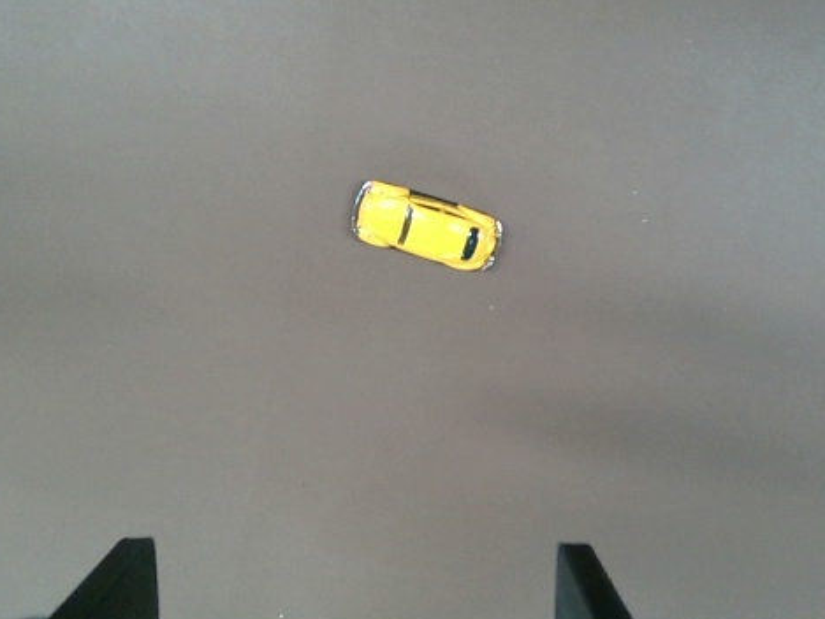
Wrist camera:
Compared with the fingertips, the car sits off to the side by 2.9 centimetres to the right.
